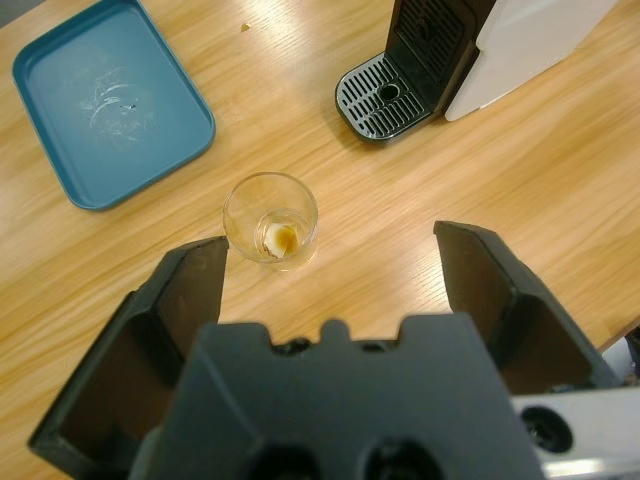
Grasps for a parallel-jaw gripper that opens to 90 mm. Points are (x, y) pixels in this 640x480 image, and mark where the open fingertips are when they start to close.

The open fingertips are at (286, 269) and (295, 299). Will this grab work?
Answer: No

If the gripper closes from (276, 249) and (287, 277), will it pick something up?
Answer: Yes

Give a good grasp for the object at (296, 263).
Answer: [[284, 248], [291, 276]]

